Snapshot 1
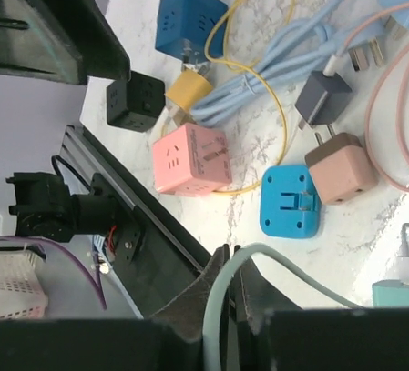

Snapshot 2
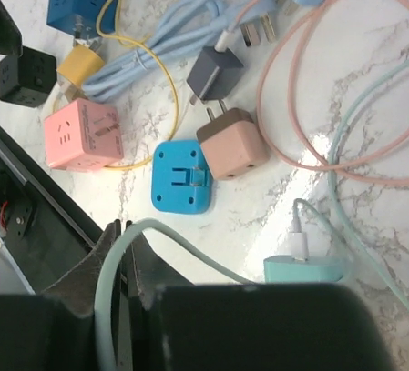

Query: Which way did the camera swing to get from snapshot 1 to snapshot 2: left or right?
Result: right
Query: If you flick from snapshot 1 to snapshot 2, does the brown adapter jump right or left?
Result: left
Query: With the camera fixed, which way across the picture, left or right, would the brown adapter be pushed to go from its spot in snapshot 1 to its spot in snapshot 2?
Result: left
